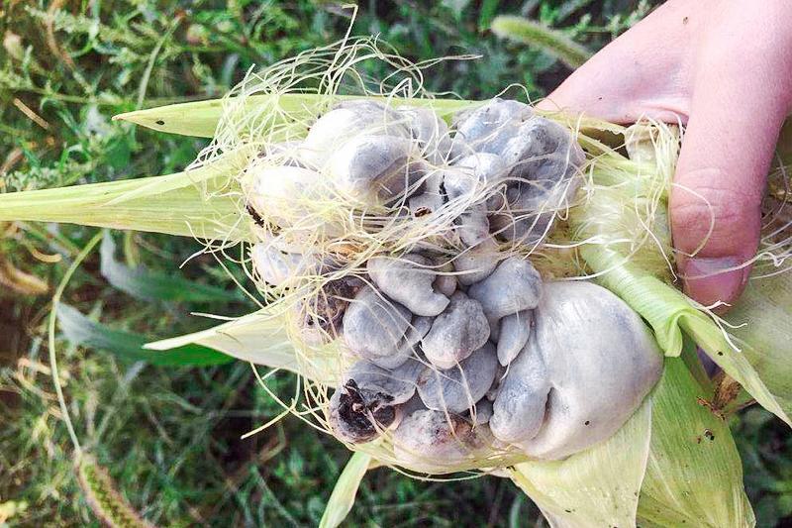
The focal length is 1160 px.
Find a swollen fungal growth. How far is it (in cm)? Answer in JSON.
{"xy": [439, 278], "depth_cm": 27.7}
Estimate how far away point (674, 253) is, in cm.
30.2
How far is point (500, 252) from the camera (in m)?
0.284
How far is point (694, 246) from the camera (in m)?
0.297
